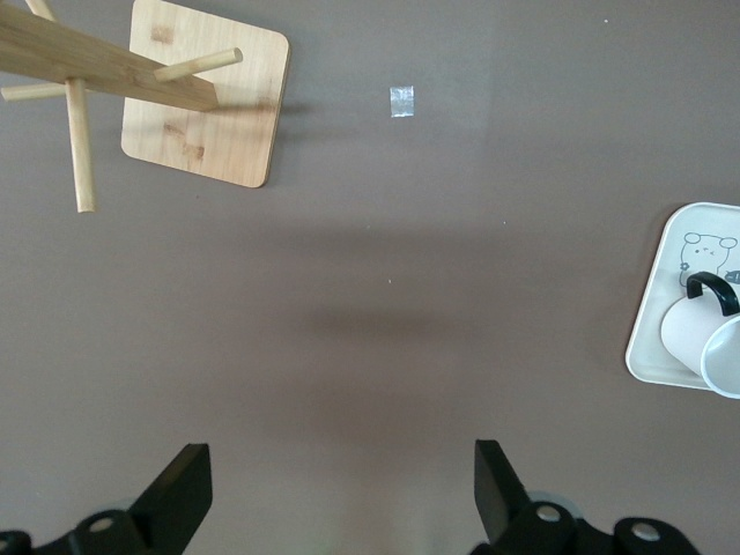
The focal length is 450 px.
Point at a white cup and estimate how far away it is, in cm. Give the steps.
Pixel: (700, 330)
Edge pixels: (700, 273), (700, 375)
Span in the image = 375 - 273 = 102 px
Actual span ≈ 10.7 cm
Distance = focal length * actual span / span in the image = 450 * 10.7 / 102 = 47.2 cm
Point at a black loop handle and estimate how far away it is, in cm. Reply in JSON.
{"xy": [723, 289], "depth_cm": 45.1}
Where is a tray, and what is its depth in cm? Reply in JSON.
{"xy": [700, 239], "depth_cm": 50.4}
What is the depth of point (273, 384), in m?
0.573
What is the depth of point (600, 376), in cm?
55.5
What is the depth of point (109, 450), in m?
0.610
